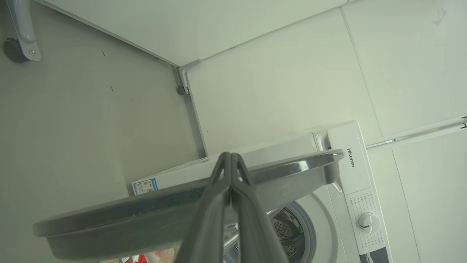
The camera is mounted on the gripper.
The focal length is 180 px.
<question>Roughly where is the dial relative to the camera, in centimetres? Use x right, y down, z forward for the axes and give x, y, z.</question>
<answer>(35.4, 23.9, 46.1)</answer>
